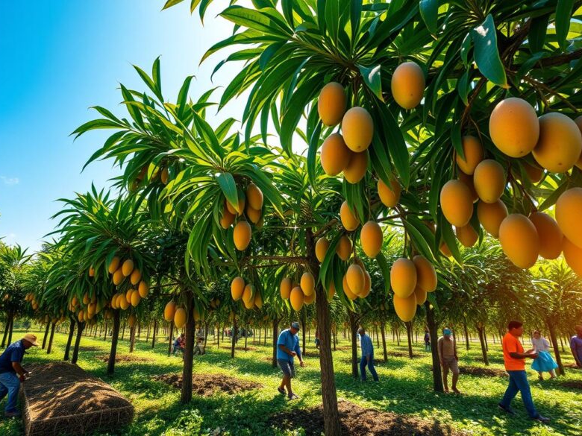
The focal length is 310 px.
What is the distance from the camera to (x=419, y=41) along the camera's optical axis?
1106mm

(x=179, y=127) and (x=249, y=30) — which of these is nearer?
(x=249, y=30)

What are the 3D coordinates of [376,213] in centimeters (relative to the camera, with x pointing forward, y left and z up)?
(217, -58, 3)

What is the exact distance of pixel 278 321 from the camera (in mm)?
15221

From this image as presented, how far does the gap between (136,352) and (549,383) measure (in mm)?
18769

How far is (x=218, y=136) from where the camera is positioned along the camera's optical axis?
2.78 m

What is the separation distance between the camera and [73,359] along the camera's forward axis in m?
10.3

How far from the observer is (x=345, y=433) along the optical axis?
4.08 metres

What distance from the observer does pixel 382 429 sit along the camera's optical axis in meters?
4.23

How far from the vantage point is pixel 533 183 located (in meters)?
1.24

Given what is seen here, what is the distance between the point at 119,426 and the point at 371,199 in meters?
5.15

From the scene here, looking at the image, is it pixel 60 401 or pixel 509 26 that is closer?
pixel 509 26

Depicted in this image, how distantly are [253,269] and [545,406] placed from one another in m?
7.38

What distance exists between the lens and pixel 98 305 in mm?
4993

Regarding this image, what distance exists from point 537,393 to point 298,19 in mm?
10563

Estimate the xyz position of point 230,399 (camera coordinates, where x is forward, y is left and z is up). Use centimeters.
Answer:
(653, 130, -383)

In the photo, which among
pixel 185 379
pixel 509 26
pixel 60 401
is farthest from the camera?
pixel 185 379

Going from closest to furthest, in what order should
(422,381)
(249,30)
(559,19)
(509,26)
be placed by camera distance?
(559,19), (509,26), (249,30), (422,381)

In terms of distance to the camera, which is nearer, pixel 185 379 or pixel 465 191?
pixel 465 191

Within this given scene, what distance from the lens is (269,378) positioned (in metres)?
9.70

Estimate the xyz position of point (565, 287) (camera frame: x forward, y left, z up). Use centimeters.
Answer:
(1129, -946, -240)

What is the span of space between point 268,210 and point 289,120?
1.96m

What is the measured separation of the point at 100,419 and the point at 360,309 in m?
6.78
